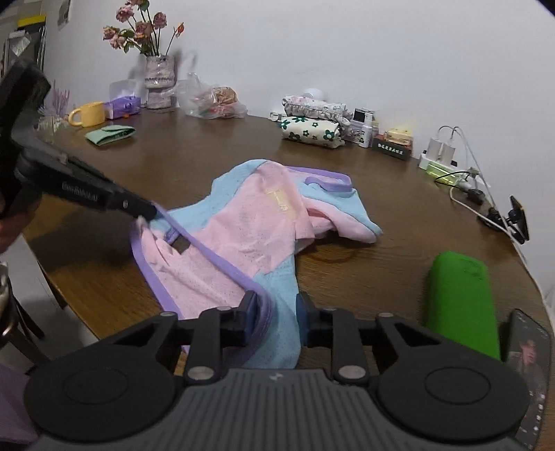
(1) If you measured straight from the point at column 159, row 285 to the point at column 284, row 40 with a ruler, what would you get?
Solution: ~33.1 inches
(2) What depth does the camera see the point at column 451, row 229 at?
Solution: ~13.0 inches
(3) What distance separates the point at column 159, row 285 from the camera?
Solution: ~7.0 inches
(4) Estimate the true distance between the point at column 274, row 30 and the point at column 392, row 291.
Solution: ~34.2 inches
(5) What is the distance between the camera and the point at column 284, row 40?
Solution: ~26.4 inches
